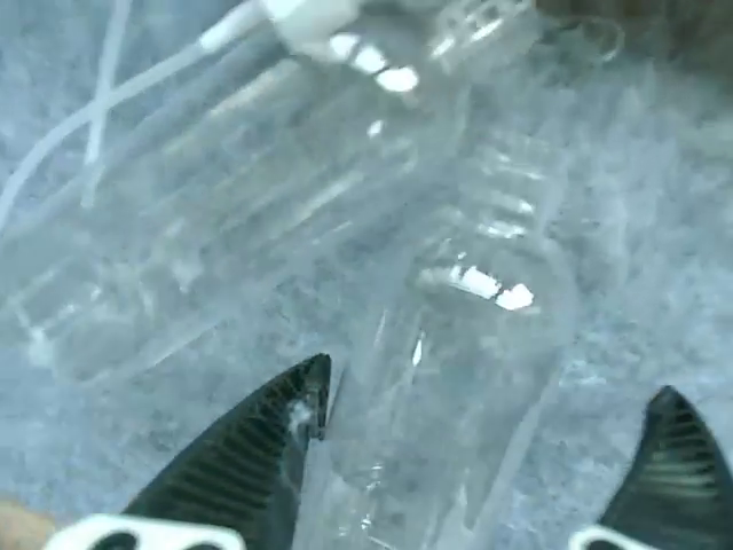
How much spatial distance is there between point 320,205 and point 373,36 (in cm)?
4.0

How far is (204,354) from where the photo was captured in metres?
0.139

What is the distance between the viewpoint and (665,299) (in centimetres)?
11.5

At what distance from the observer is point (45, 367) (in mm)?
150

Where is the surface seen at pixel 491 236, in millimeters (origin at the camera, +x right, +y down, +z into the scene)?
(26, -9, 120)

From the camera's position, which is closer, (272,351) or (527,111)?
(527,111)

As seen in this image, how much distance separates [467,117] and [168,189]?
0.076 metres

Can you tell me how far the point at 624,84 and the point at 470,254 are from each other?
0.048m

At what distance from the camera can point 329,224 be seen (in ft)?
0.412

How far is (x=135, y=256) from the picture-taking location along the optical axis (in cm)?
13.7

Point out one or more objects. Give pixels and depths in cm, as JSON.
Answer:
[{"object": "open bottle", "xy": [481, 287], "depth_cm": 12.3}]

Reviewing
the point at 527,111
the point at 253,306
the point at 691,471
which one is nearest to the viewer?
the point at 691,471

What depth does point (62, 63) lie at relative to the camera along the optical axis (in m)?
0.130

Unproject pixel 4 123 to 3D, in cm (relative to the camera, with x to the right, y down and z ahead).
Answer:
(-9.9, -4.0, 13.6)

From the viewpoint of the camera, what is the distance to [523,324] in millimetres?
122

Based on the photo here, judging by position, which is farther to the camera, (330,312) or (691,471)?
(330,312)

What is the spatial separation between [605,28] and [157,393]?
0.142 meters

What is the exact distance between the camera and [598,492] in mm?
128
